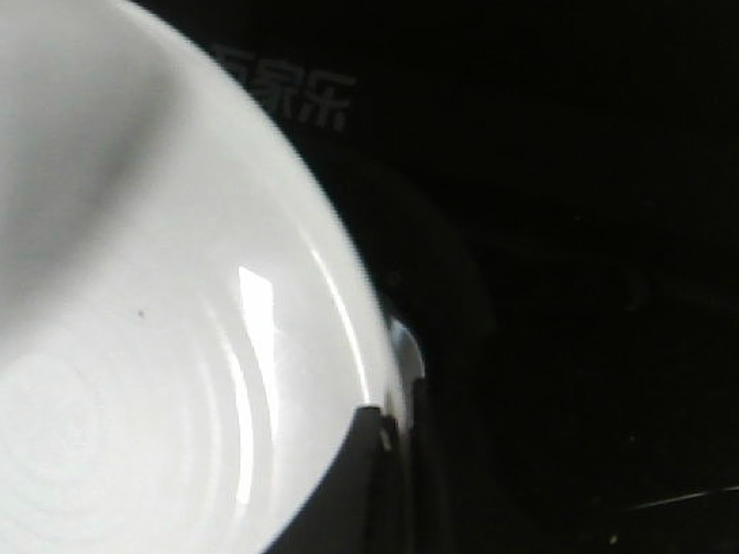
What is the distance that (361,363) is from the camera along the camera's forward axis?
0.407 feet

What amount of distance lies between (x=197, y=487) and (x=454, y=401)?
2.53 inches

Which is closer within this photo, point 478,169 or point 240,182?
point 240,182

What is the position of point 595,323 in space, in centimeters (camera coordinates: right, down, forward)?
(5.5, 1.1, 16.6)

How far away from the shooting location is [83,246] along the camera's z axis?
0.152 m

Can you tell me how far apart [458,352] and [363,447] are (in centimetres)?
7.7

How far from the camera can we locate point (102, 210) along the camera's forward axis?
150mm

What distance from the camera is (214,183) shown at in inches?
5.56

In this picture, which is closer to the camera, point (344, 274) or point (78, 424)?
point (344, 274)

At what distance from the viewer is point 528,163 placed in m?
0.171

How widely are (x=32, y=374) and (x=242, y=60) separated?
0.321 feet

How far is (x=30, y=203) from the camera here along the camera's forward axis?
0.154 metres

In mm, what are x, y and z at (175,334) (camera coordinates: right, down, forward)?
(-41, 12, 147)

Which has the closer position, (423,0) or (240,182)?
(240,182)

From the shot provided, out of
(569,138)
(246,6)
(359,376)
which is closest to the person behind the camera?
(359,376)

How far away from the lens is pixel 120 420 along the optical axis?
0.490 ft

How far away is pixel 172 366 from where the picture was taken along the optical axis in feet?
0.482

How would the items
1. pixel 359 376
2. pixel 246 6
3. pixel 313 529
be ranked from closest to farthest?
pixel 313 529 → pixel 359 376 → pixel 246 6

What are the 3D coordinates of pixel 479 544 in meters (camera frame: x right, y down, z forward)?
(0.011, 0.027, 0.071)

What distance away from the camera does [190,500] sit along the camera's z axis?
0.478 ft

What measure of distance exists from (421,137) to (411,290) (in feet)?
0.131

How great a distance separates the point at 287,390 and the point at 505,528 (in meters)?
0.074

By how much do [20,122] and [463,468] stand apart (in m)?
0.119
